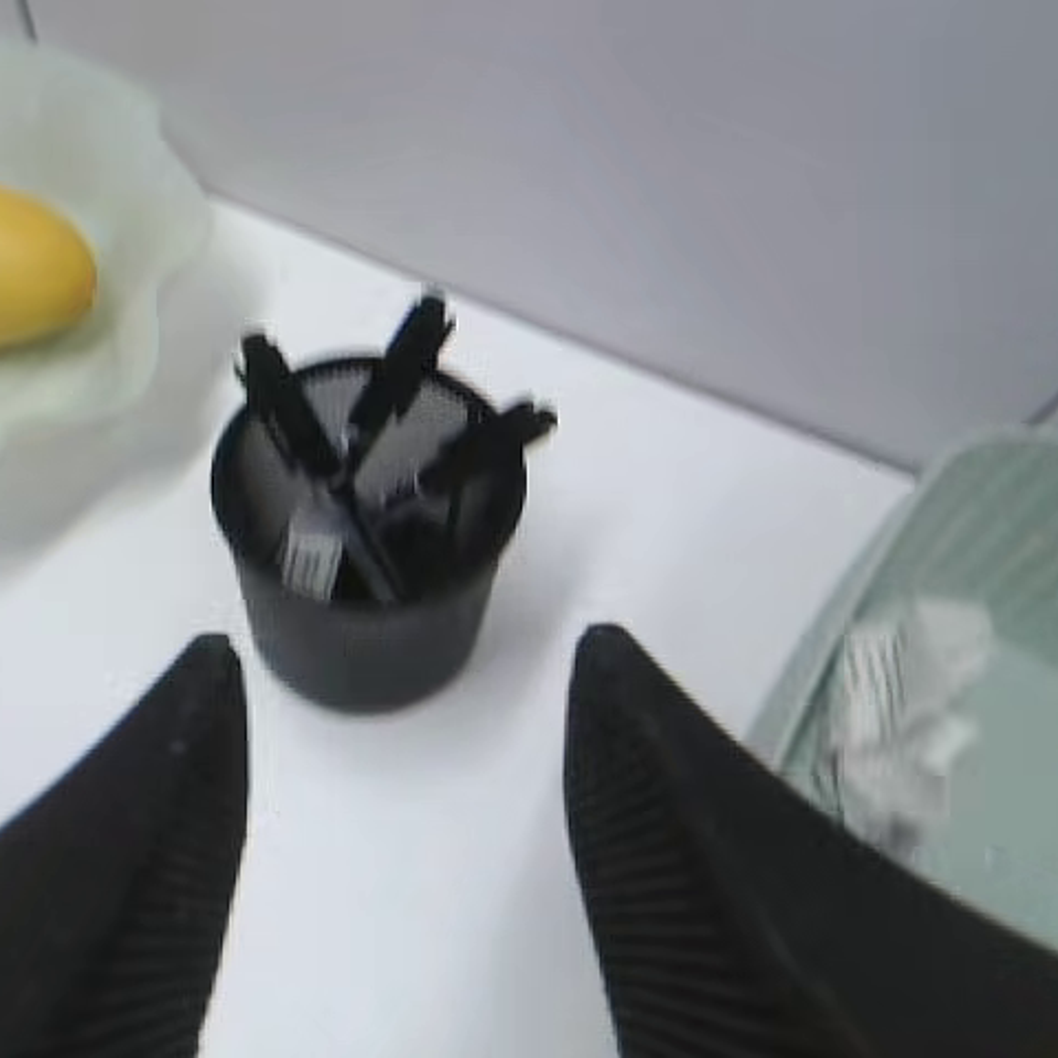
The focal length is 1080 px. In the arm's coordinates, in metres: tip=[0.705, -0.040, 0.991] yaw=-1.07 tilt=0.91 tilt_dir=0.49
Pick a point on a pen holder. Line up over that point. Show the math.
Pen holder: pixel (355, 651)
Going straight down, the gripper lands at: (398, 927)
Error right in the image ≈ -0.011 m
Error up in the image ≈ 0.064 m
Image right, in the arm's axes = (cos(yaw), sin(yaw)) = (cos(-1.07), sin(-1.07)) = (0.480, -0.877)
Image up, in the arm's axes = (-sin(yaw), cos(yaw)) = (0.877, 0.480)
Move = error right × image right + error up × image up = -0.011 × (0.480, -0.877) + 0.064 × (0.877, 0.480) = (0.051, 0.040) m
New position = tip + move = (0.705, -0.040) + (0.051, 0.040) = (0.756, 0.000) m
Length of the move = √(0.051² + 0.040²) = 0.065 m
Lined up to begin with (within 0.02 m)? 0.065 ≥ 0.02, so no
